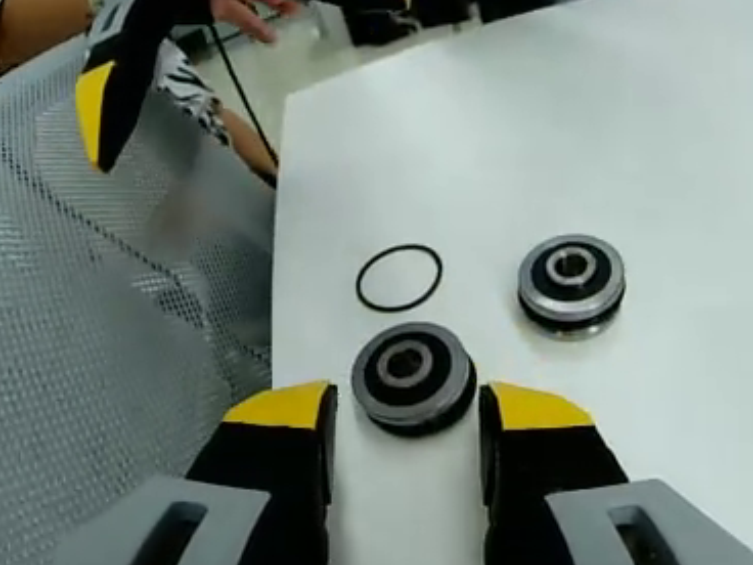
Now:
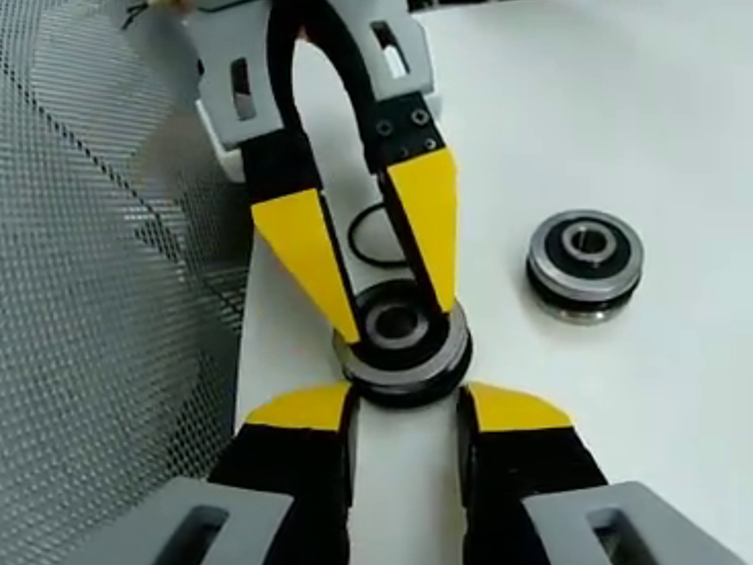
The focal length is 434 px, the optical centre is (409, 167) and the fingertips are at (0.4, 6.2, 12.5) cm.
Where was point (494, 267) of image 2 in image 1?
[489, 300]
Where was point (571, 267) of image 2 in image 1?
[557, 292]
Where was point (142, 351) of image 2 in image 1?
[184, 414]
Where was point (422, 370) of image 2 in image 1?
[432, 402]
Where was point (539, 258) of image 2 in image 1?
[527, 288]
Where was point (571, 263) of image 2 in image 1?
[557, 288]
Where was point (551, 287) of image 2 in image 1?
[541, 313]
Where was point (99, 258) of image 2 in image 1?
[134, 336]
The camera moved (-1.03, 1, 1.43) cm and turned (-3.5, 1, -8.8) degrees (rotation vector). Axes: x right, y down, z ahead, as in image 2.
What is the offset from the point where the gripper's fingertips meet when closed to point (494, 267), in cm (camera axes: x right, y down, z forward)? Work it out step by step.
Same point in image 1: (489, 300)
Lens distortion: small
Corrected for the turn = (489, 300) rotated by (3.5, -1, 8.8) degrees = (461, 281)
Shift in x = 461 - 494 = -33 px
Pixels from centre = 461 - 409 = 52 px
Depth = (focal length × move right - pixels from centre × move ahead) / shift = (434 × (-1.03) - 52 × 1.43) / (-33) = (-447.02 - 74.36) / (-33) = -521.38 / (-33) = 15.8 cm
Right of the camera ≈ 3.2 cm
Down from the camera ≈ 3.8 cm
Offset = (right, down, depth) - fingertips = (3.2, 3.8, 15.8) - (0.4, 6.2, 12.5) = (2.8, -2.4, 3.3) cm
Between the fingers? no
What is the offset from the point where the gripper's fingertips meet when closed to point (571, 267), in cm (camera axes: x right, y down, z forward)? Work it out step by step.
Same point in image 1: (557, 292)
Lens distortion: small
Corrected for the turn = (557, 292) rotated by (3.5, -1, 8.8) degrees = (528, 283)
Shift in x = 528 - 571 = -43 px
Pixels from centre = 528 - 409 = 119 px
Depth = (focal length × move right - pixels from centre × move ahead) / shift = (434 × (-1.03) - 119 × 1.43) / (-43) = (-447.02 - 170.17) / (-43) = -617.19 / (-43) = 14.4 cm
Right of the camera ≈ 5.7 cm
Down from the camera ≈ 3.5 cm
Offset = (right, down, depth) - fingertips = (5.7, 3.5, 14.4) - (0.4, 6.2, 12.5) = (5.3, -2.7, 1.9) cm
Between the fingers? no
